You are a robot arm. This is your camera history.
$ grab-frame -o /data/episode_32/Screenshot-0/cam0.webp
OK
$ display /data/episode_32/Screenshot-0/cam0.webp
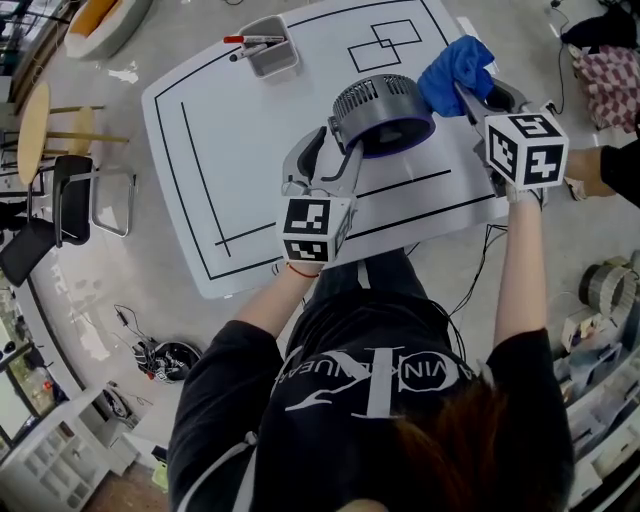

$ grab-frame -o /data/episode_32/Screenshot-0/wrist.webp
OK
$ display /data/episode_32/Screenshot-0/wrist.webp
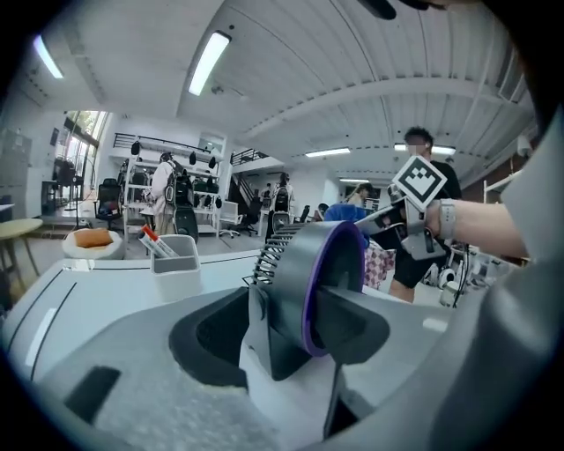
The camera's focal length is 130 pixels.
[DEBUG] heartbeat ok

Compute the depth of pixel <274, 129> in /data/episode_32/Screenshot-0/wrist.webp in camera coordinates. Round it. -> 3.0 m
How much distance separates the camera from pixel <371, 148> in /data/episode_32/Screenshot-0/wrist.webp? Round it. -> 2.9 m
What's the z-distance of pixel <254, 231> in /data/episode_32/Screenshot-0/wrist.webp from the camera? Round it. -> 3.8 m
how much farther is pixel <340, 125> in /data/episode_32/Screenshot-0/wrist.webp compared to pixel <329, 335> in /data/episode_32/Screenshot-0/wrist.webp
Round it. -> 2.3 m
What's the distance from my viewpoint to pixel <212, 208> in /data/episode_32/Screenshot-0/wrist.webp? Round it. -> 3.0 m
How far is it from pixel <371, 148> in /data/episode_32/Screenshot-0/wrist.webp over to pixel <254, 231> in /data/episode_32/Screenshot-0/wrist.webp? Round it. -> 4.0 m
